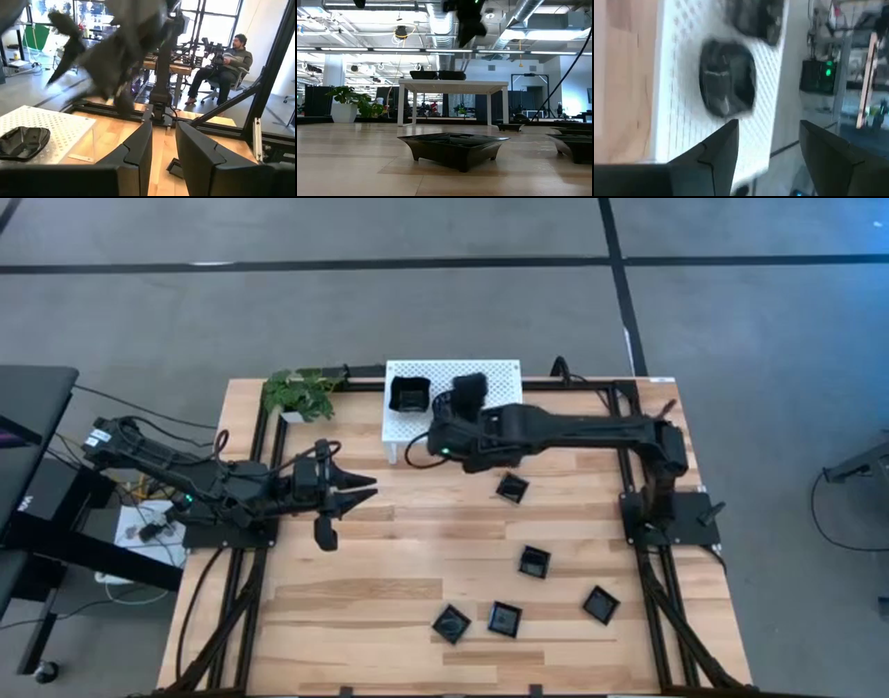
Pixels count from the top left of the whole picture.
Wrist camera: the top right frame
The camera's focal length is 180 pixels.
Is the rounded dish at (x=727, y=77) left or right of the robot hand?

Left

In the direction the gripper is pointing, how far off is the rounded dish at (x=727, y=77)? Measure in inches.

4.8 in

